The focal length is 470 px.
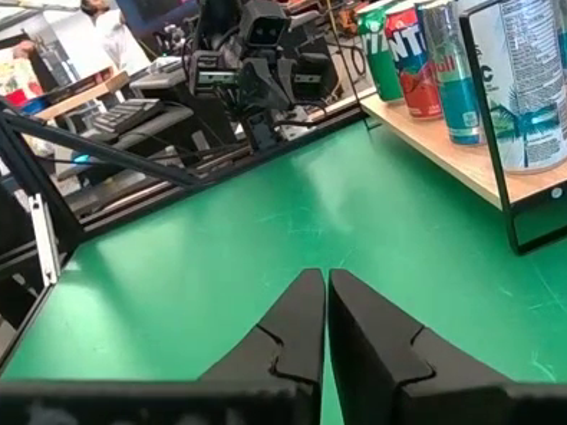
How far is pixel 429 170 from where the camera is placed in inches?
21.25

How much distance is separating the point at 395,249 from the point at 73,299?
16.85 inches

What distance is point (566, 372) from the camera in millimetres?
259

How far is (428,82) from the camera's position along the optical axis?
508 millimetres

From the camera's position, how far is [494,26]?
0.304 meters

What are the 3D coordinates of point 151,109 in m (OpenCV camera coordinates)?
(-0.378, -0.294, 1.323)

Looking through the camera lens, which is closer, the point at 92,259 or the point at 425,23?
the point at 425,23

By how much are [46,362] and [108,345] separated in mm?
79

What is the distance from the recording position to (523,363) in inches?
10.79

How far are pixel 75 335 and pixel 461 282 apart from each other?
0.421 metres

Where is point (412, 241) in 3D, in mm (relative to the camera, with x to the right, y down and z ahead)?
(118, 27, 426)

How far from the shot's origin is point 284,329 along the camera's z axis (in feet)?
0.241

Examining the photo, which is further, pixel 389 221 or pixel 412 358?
pixel 389 221

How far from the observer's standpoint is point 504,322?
12.06 inches

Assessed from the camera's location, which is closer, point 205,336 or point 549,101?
point 549,101

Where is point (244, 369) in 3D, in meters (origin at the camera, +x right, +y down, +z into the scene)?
(-0.005, 0.021, 0.061)

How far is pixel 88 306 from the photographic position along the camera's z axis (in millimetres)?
576

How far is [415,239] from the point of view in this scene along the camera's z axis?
430 millimetres

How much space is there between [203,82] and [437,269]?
1.209 ft

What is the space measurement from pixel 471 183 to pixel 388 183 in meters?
0.173

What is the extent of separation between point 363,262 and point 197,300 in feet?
0.597

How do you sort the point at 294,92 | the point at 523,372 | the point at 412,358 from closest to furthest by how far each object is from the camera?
the point at 412,358
the point at 523,372
the point at 294,92

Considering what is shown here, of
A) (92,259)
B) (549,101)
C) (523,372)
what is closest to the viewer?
(523,372)
